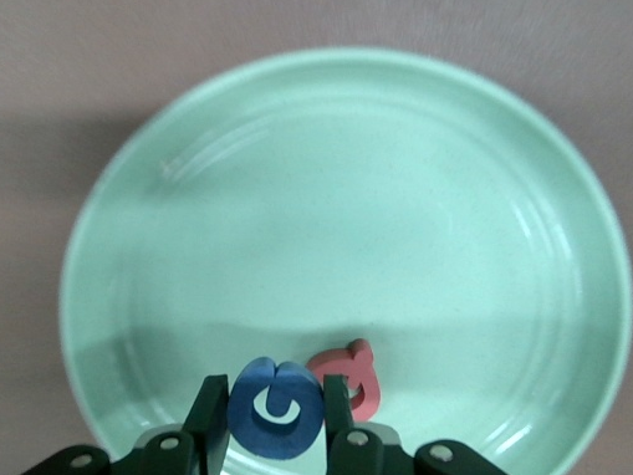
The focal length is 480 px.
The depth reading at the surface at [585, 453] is 8 inches.
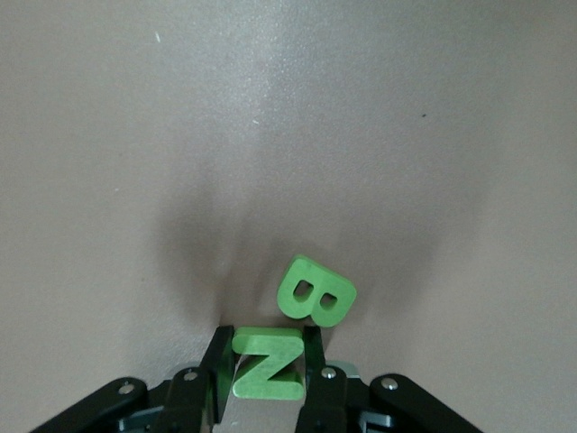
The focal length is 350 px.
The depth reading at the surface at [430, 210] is 6 inches.
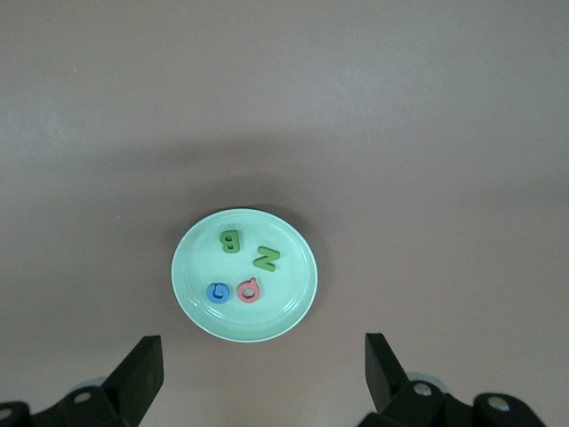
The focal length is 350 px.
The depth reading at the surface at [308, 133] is 17 inches.
